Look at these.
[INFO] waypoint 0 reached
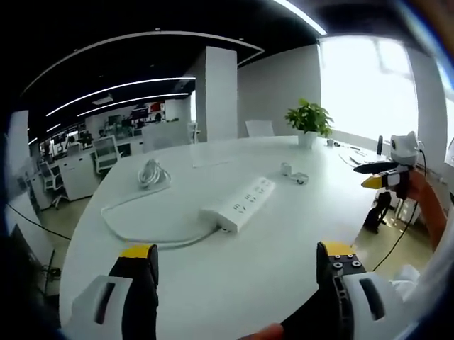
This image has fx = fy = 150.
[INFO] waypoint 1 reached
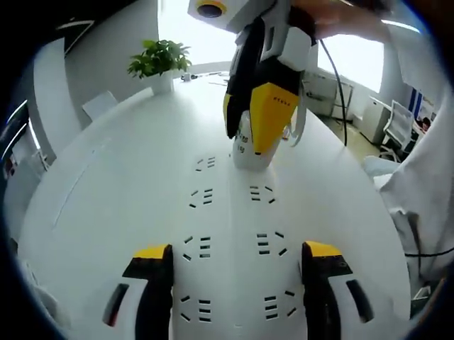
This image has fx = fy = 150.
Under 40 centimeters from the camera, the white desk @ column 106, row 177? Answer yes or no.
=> yes
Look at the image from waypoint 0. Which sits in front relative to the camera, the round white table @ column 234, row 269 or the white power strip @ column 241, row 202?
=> round white table
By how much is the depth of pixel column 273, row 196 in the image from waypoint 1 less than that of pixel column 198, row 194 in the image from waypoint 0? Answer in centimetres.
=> 27.7
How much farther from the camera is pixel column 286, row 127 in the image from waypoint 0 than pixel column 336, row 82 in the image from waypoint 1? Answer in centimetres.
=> 110.2
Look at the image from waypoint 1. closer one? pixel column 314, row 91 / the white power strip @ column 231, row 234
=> white power strip @ column 231, row 234
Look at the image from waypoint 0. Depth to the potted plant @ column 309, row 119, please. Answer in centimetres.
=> 87.3
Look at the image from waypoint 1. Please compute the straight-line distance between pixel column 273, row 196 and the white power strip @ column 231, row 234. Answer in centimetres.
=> 5.0
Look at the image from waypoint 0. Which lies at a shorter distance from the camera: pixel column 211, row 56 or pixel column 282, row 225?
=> pixel column 282, row 225
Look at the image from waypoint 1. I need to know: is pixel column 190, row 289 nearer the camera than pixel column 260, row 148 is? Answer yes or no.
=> yes
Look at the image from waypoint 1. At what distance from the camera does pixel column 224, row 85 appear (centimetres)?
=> 63.9
